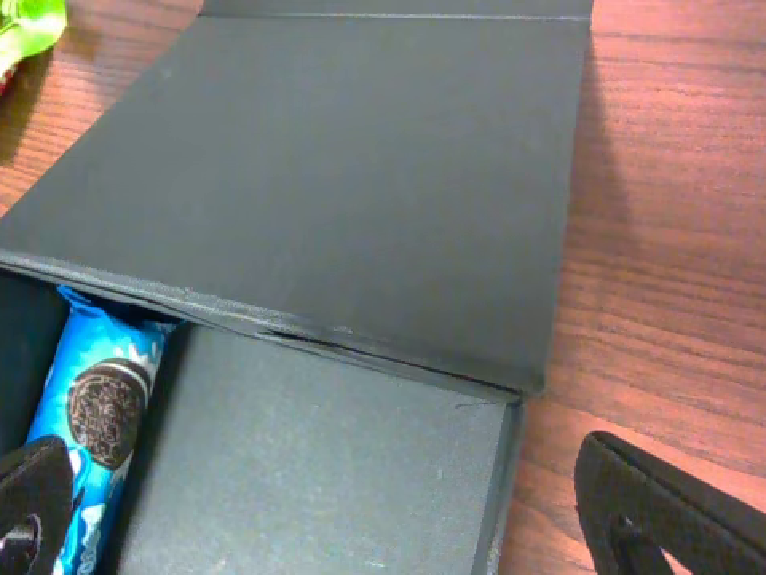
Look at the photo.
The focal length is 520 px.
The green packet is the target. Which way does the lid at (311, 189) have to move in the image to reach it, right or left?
left

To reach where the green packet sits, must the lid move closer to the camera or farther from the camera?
farther

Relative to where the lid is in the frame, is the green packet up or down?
up

